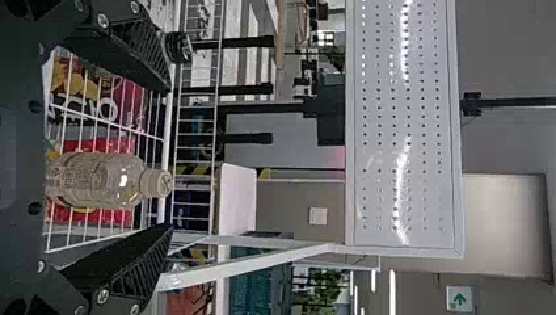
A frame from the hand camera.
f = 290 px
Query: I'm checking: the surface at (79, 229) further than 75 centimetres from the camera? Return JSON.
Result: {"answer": false}
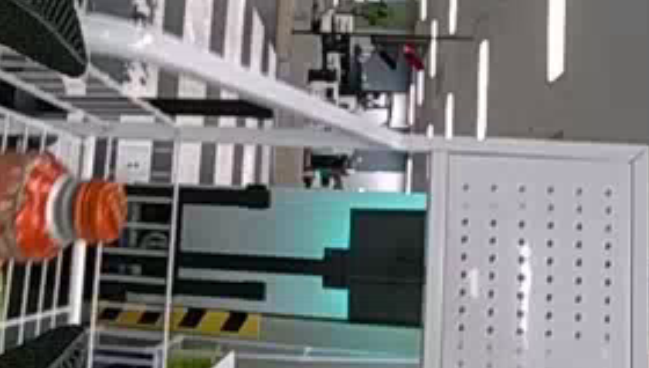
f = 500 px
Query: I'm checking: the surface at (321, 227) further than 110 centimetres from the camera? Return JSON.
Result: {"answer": true}
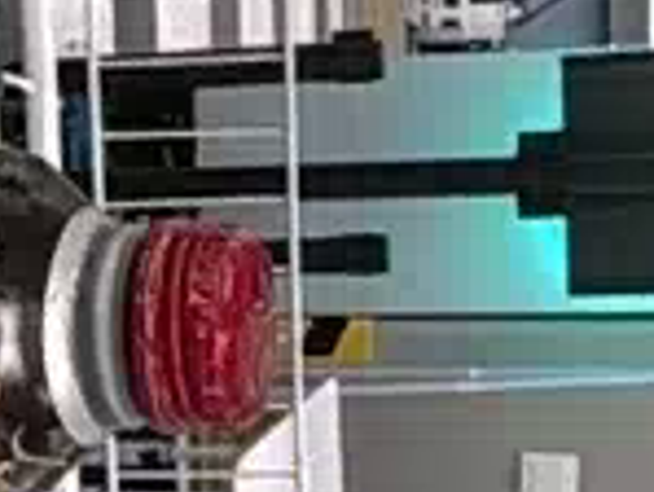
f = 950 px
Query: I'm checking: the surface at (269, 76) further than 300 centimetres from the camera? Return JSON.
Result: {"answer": false}
